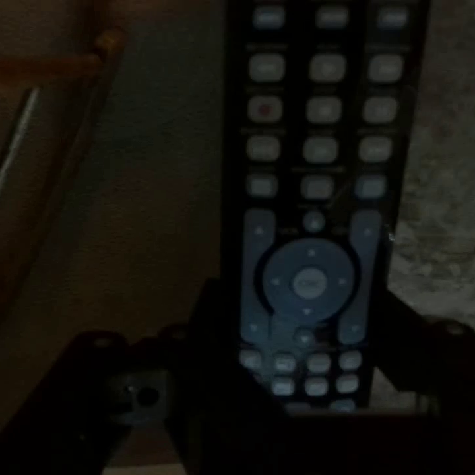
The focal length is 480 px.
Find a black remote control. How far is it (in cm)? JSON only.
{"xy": [323, 57], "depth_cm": 11.6}
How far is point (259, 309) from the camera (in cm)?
14.0
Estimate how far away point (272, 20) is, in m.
0.11
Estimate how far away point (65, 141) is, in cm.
71.9
